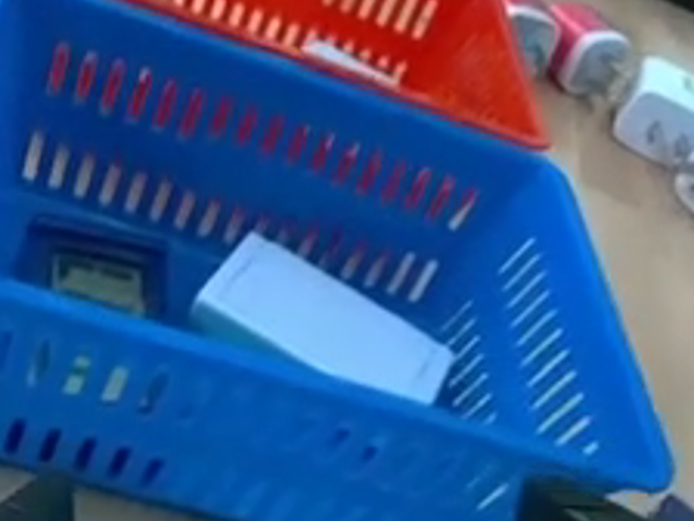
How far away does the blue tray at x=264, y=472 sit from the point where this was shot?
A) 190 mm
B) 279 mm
A

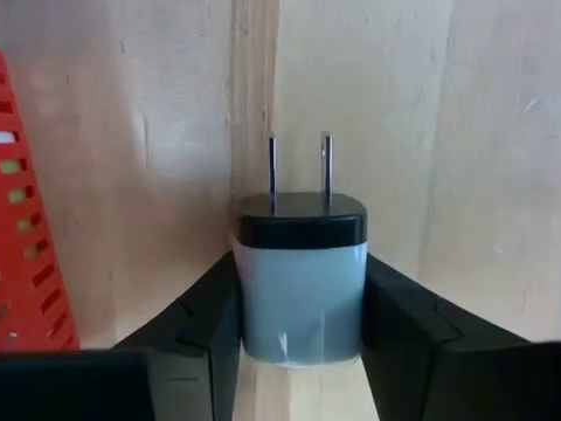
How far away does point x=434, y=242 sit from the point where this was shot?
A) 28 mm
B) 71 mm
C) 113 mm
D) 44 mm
C

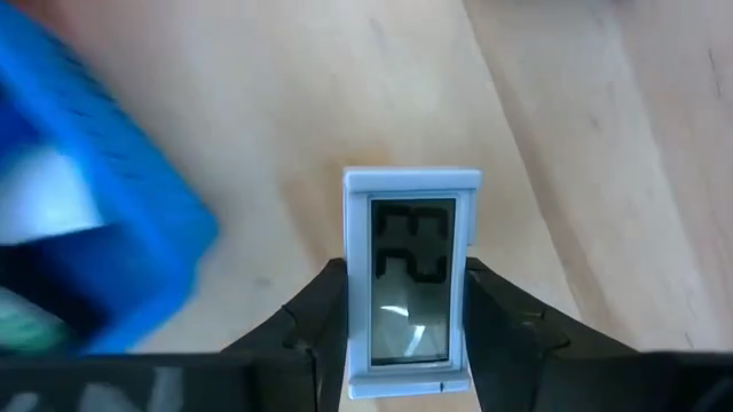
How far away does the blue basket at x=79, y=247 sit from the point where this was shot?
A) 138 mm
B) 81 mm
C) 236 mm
A

